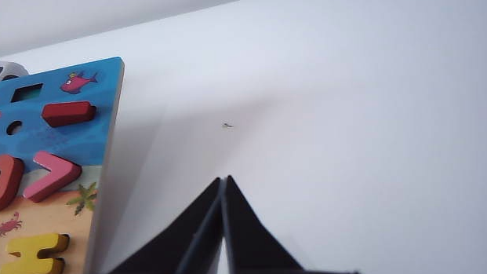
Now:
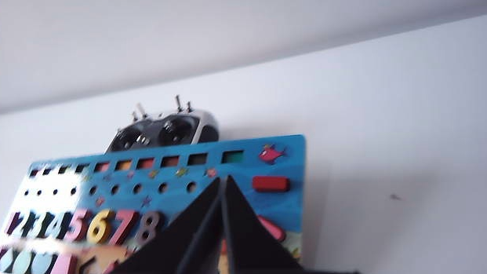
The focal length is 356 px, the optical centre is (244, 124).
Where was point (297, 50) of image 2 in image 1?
[146, 17]
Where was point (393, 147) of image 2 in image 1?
[231, 83]
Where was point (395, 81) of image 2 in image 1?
[239, 33]
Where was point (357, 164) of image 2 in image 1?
[193, 102]
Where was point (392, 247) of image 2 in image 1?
[220, 170]
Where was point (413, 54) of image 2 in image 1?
[258, 13]
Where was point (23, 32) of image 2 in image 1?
out of view
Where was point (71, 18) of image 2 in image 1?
out of view
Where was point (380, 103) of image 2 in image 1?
[223, 51]
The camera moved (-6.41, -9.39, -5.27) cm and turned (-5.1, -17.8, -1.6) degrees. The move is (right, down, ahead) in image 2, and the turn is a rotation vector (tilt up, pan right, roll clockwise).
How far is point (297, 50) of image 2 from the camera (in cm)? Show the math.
Same point in image 1: (146, 17)
Lens distortion: small
With the camera's turn undone = (146, 17) rotated by (5.1, 17.8, 1.6) degrees = (261, -16)
Parallax in y = -16 − 50 = -66 px
Pixels from centre = -16 − 124 = -140 px
Depth = (focal length × move down − pixels from centre × move ahead) ÷ parallax = (356 × (-9.39) − (-140) × (-5.27)) ÷ (-66) = (-3342.84 − 737.8) ÷ (-66) = -4080.64 ÷ (-66) = 61.8 cm
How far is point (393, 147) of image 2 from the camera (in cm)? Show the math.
Same point in image 1: (231, 83)
Lens distortion: small
With the camera's turn undone = (231, 83) rotated by (5.1, 17.8, 1.6) degrees = (347, 49)
Parallax in y = 49 − 147 = -98 px
Pixels from centre = 49 − 124 = -75 px
Depth = (focal length × move down − pixels from centre × move ahead) ÷ parallax = (356 × (-9.39) − (-75) × (-5.27)) ÷ (-98) = (-3342.84 − 395.25) ÷ (-98) = -3738.09 ÷ (-98) = 38.1 cm
